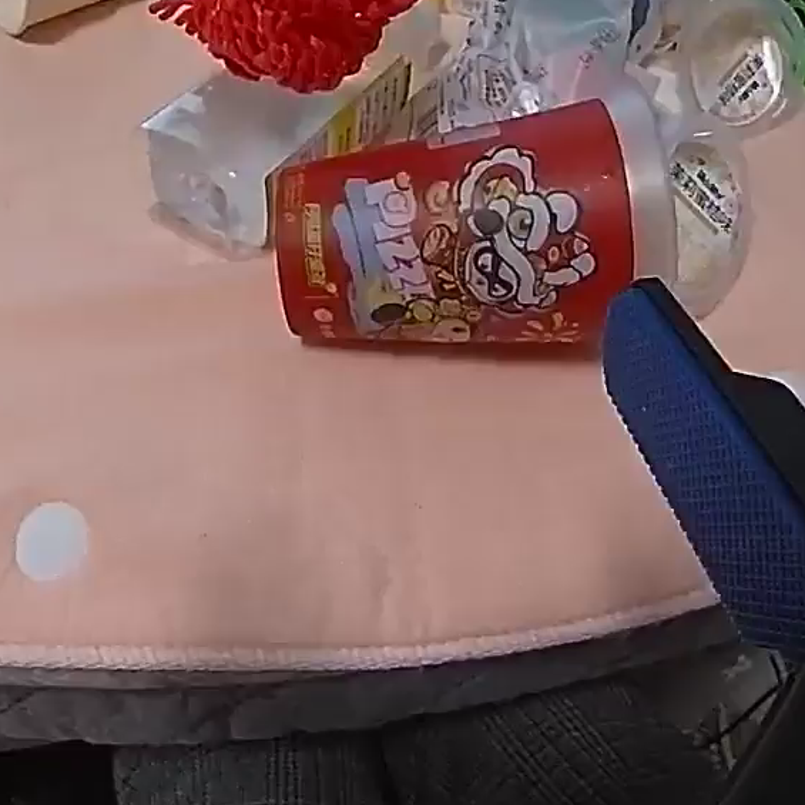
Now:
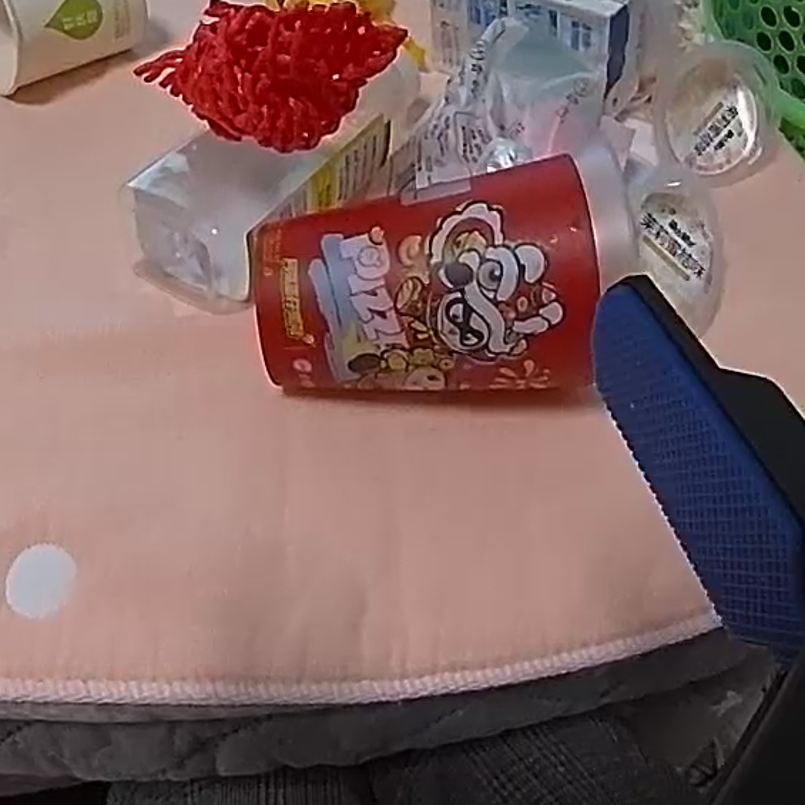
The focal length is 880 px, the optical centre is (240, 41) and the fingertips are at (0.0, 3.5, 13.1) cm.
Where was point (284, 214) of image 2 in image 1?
[304, 158]
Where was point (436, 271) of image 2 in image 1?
[465, 219]
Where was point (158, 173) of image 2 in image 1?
[174, 114]
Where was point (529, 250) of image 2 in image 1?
[561, 198]
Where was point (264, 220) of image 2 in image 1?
[283, 163]
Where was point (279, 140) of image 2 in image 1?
[300, 80]
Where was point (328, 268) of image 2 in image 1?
[352, 214]
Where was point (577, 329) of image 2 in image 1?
[607, 284]
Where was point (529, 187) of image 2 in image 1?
[560, 132]
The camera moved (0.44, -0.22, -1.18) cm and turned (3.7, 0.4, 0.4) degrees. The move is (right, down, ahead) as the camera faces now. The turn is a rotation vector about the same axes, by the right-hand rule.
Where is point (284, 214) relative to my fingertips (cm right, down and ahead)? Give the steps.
Match in image 1: (304, 158)
Lens distortion: too large to triangulate
Estimated depth: about 31.8 cm
Right of the camera = (x - centre x) * depth / focal length = (284 - 240) * 31.8 / 880 = 1.6 cm
Down from the camera = (y - centre y) * depth / focal length = (214 - 41) * 31.8 / 880 = 6.3 cm
From the fingertips = (right, down, depth) - fingertips = (1.6, 6.3, 31.8) - (0.0, 3.5, 13.1) = (1.6, 2.8, 18.7) cm
Between the fingers? no
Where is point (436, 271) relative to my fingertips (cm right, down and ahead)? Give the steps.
Match in image 1: (465, 219)
Lens distortion: small
Without the rotation = (465, 219) rotated by (-3.7, -0.4, -0.4) degrees = (463, 277)
Shift in x = 463 - 436 = 27 px
Pixels from centre = 463 - 240 = 223 px
Depth = (focal length * move right - pixels from centre * move ahead) / shift = (880 * 0.44 - 223 * (-1.18)) / 27 = (387.2 - (-263.14)) / 27 = 650.34 / 27 = 24.1 cm
Right of the camera: about 5.6 cm
Down from the camera: about 6.6 cm
From the fingertips = (right, down, depth) - fingertips = (5.6, 6.6, 24.1) - (0.0, 3.5, 13.1) = (5.6, 3.1, 11.0) cm
Between the fingers? no
